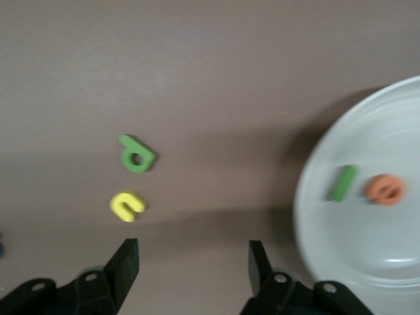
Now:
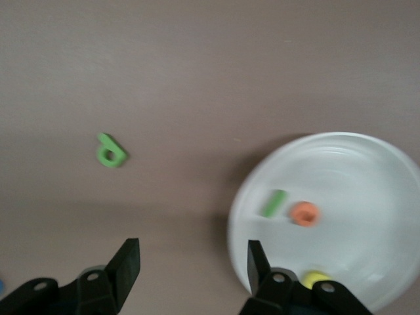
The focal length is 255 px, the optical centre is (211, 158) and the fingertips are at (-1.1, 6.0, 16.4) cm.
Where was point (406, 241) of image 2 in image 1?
out of view
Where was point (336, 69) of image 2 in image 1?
out of view
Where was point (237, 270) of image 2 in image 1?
[311, 267]
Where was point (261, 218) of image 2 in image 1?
[328, 203]
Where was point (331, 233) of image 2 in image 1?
out of view
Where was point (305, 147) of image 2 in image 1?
[375, 105]
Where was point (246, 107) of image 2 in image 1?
[290, 70]
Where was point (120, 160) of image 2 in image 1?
[148, 162]
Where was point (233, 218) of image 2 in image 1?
[298, 210]
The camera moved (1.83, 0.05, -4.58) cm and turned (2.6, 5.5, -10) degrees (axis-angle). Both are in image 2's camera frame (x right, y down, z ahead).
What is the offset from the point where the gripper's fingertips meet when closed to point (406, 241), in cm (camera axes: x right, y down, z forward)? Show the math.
Same point in image 1: out of view, so can't triangulate
Depth ≈ 25.8 cm
Right of the camera ≈ 20.0 cm
Down from the camera ≈ 8.5 cm
Offset = (right, down, depth) − fingertips = (20.0, 8.5, 25.8) − (-1.1, 6.0, 16.4) = (21.1, 2.5, 9.4) cm
Is that point where the fingertips would close? no
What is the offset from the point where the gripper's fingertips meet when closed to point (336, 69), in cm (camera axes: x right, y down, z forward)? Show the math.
Same point in image 1: out of view, so can't triangulate
Depth ≈ 24.5 cm
Right of the camera = (x − centre x) × depth / focal length = (336 − 211) × 24.5 / 255 = 12.0 cm
Down from the camera = (y − centre y) × depth / focal length = (69 − 158) × 24.5 / 255 = -8.6 cm
Offset = (right, down, depth) − fingertips = (12.0, -8.6, 24.5) − (-1.1, 6.0, 16.4) = (13.1, -14.6, 8.1) cm
Is that point where the fingertips would close? no
